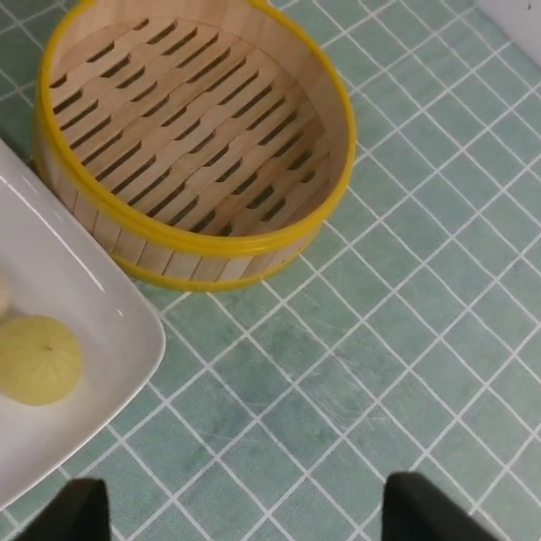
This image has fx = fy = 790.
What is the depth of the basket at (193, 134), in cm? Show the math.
Real size ≈ 22.6 cm
Edge pixels: (34, 145), (354, 145)
Size in pixels = 354 − 34 = 320 px
Distance from the camera = focal length × real size ÷ size in pixels = 790 × 22.6 ÷ 320 = 55.8 cm
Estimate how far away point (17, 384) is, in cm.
46.0
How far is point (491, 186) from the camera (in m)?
0.684
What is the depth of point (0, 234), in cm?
52.8
